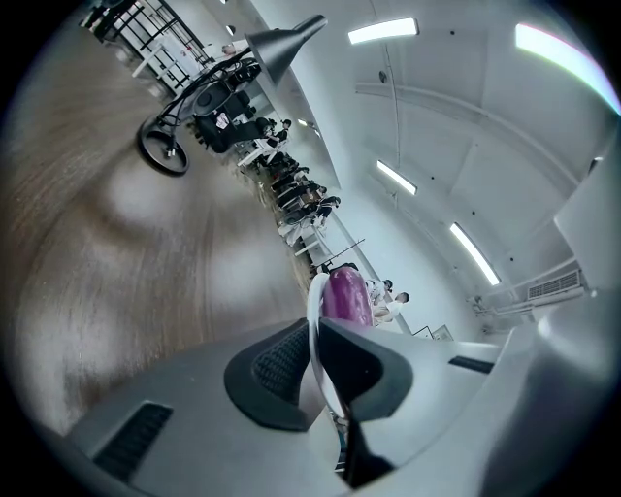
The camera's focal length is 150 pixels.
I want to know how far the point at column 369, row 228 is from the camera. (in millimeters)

Approximately 3994 mm.

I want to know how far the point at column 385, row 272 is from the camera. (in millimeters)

Approximately 3460 mm.

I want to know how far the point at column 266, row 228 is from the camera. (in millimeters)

Approximately 595 mm.

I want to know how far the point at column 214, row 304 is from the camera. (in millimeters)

Approximately 203 mm.

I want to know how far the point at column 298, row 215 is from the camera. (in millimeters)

Approximately 3278 mm.

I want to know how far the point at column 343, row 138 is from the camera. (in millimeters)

Approximately 3483 mm.

